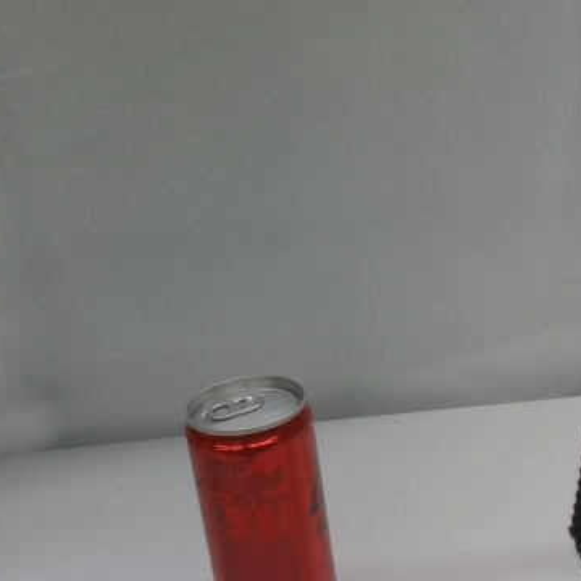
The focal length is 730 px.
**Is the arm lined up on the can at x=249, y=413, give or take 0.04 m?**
No.

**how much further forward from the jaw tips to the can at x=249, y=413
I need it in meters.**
0.169

